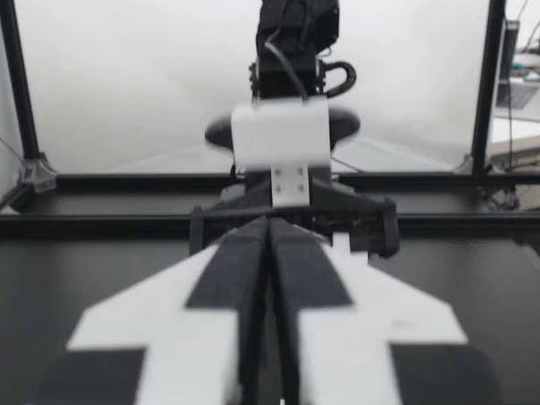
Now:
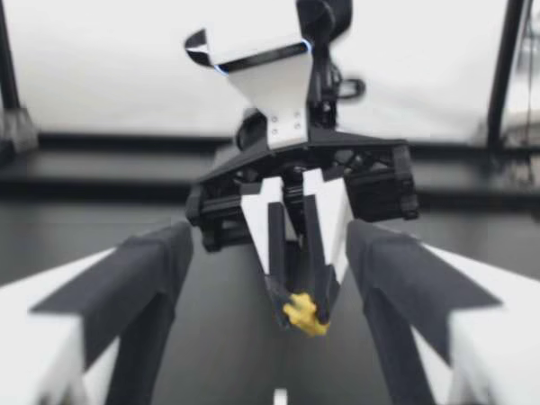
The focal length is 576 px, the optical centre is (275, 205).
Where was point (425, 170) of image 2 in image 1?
[413, 198]
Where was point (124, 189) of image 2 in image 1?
[138, 225]
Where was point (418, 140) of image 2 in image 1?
[408, 171]
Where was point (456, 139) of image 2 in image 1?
[444, 169]
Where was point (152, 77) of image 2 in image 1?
[160, 121]
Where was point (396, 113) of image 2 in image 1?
[387, 147]
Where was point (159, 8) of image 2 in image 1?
[165, 59]
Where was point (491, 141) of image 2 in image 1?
[477, 170]
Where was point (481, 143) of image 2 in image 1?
[466, 172]
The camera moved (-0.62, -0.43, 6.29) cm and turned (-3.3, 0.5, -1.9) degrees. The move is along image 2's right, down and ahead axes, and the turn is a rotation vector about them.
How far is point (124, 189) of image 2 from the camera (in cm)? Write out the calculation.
In image 1: (138, 225)
Lens distortion: small
Without the rotation = (138, 225) rotated by (3.3, -0.5, 1.9) degrees = (133, 187)
Disparity in x = 133 - 124 = 9 px, too small to triangulate
Estimated depth ≈ 71.8 cm
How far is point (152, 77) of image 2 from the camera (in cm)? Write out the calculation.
In image 1: (160, 121)
Lens distortion: small
Without the rotation = (160, 121) rotated by (3.3, -0.5, 1.9) degrees = (157, 83)
Disparity in y = 83 - 77 = 6 px, too small to triangulate
Estimated depth ≈ 91.0 cm
